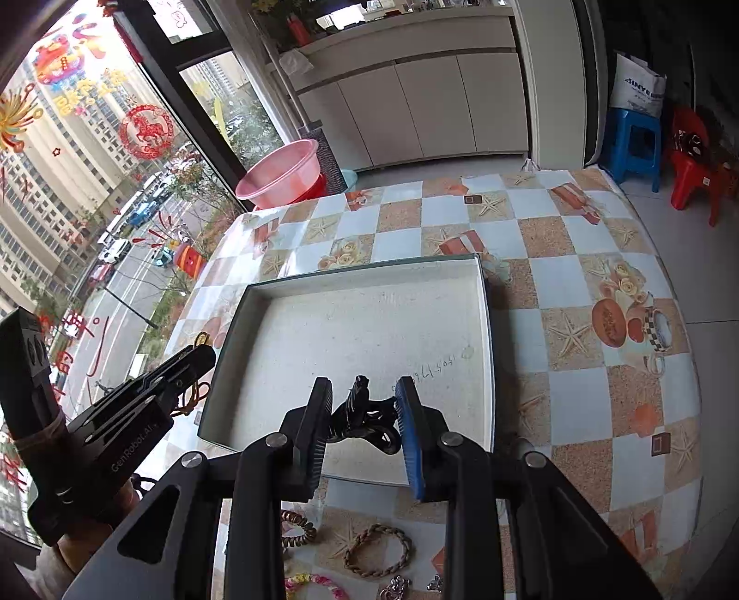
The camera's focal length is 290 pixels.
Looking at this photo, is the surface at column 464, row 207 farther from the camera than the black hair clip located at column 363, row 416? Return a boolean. true
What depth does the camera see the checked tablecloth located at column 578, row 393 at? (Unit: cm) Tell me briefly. 18.6 centimetres, roughly.
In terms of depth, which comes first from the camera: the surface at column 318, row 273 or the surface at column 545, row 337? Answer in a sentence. The surface at column 545, row 337 is nearer the lens.
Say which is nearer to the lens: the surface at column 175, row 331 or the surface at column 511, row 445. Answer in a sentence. I'd say the surface at column 511, row 445.
